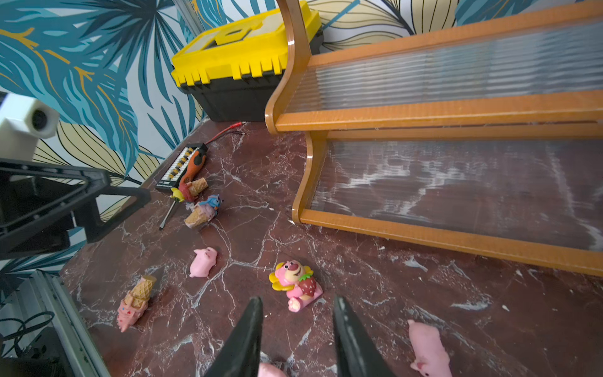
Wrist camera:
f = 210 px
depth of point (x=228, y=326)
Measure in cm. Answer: I'd say 29.0cm.
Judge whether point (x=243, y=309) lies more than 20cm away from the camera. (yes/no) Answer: Yes.
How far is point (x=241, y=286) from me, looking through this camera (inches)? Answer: About 12.5in from the camera.
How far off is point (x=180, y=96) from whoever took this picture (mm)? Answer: Approximately 699mm.
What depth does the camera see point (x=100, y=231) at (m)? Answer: 0.246m from the camera.
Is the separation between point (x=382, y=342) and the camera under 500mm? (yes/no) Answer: Yes.
